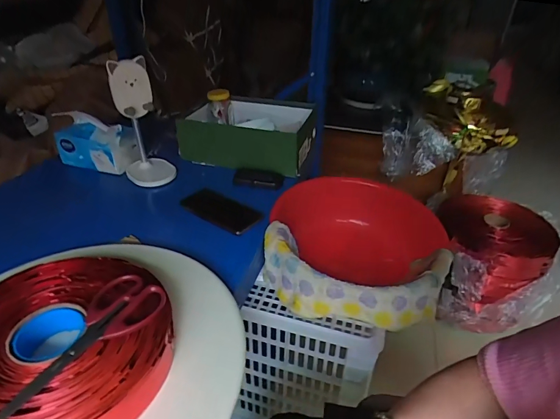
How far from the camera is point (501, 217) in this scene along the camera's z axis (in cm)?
123.6

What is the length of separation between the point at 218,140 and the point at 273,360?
0.49m

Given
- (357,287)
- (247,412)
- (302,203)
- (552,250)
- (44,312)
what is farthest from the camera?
(552,250)

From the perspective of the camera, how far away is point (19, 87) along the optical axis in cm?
131.7

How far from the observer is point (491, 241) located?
1.14m

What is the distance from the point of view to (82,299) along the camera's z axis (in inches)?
17.82

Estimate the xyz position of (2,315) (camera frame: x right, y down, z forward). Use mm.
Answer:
(-322, 124, 429)

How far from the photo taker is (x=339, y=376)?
694mm

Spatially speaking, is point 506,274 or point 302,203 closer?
point 302,203

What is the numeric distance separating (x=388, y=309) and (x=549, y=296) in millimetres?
903

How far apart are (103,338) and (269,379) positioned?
45.1 cm

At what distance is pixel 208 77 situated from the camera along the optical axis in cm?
188.5

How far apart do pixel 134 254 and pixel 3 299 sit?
0.570 ft

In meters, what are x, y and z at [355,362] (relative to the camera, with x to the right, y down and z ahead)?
(0.132, 0.268, 0.648)

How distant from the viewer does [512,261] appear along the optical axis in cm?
109.1

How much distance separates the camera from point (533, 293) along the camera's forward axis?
3.678 ft

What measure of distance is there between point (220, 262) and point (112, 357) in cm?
28.3

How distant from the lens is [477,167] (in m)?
1.41

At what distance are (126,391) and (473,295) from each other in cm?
112.4

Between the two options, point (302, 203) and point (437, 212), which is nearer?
point (302, 203)

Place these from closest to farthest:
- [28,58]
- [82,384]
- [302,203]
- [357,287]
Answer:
[82,384]
[357,287]
[302,203]
[28,58]

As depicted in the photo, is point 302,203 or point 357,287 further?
point 302,203

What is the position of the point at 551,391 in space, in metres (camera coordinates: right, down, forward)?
(0.196, 0.132, 0.267)
